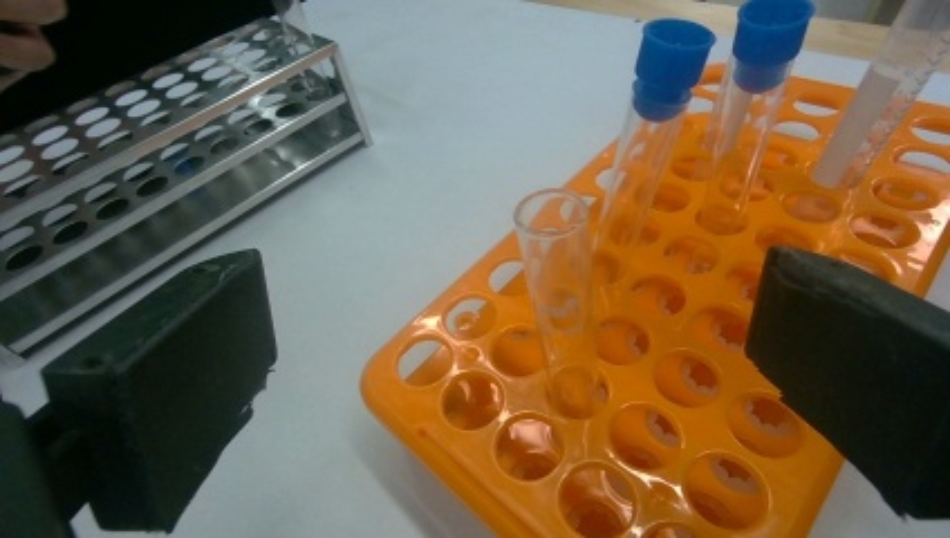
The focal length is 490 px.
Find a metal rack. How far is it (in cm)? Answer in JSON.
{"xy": [225, 153], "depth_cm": 28.7}
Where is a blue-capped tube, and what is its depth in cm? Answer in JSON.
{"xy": [740, 104], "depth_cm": 13.7}
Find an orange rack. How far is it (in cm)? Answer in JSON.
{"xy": [693, 460], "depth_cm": 12.7}
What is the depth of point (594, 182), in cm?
20.6
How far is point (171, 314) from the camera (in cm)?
6.5
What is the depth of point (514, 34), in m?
0.433
